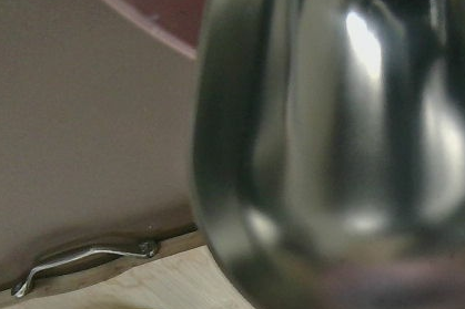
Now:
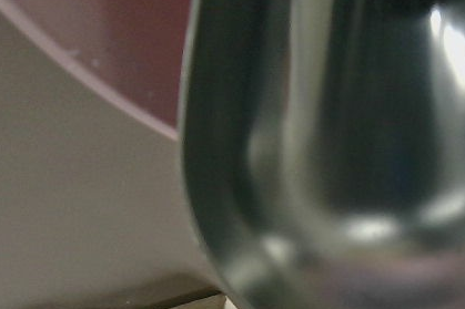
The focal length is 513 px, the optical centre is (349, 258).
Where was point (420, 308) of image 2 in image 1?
moved
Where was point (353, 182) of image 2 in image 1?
moved
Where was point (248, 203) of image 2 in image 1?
moved
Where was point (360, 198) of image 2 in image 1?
moved
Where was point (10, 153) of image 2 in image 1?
[37, 80]
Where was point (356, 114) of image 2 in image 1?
moved
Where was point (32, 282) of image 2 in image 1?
[60, 207]
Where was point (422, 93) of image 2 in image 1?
moved
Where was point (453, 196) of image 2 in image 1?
moved
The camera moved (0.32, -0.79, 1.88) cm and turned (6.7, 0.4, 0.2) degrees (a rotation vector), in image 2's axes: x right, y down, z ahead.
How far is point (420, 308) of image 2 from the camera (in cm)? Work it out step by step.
Same point in image 1: it moved, so can't triangulate
Depth by eye ≈ 12.6 cm
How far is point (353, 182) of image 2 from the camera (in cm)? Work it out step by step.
Same point in image 1: it moved, so can't triangulate
Depth by eye ≈ 12.0 cm
